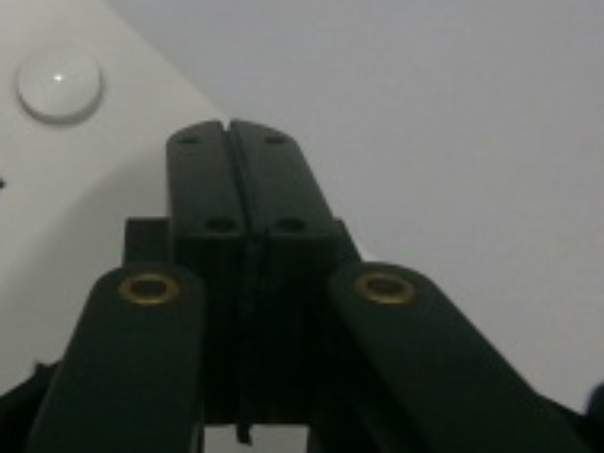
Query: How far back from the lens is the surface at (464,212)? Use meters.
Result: 0.160 m
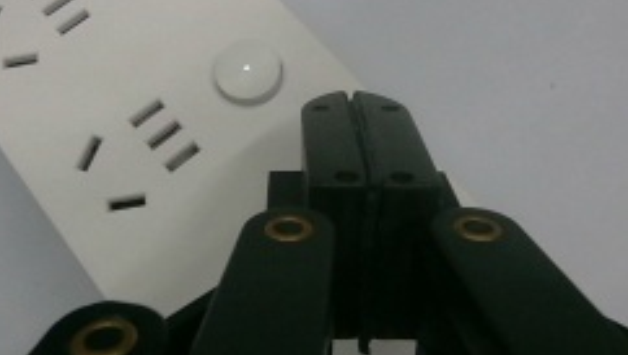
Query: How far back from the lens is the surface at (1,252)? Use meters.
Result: 0.141 m
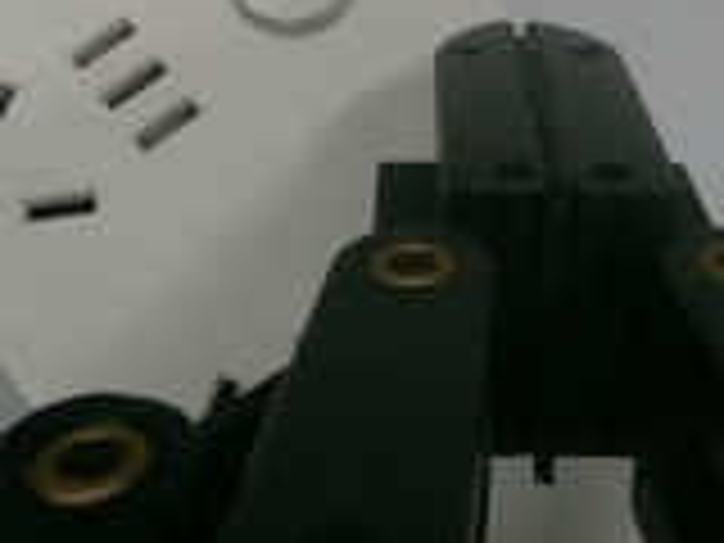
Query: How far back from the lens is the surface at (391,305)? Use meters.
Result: 0.071 m
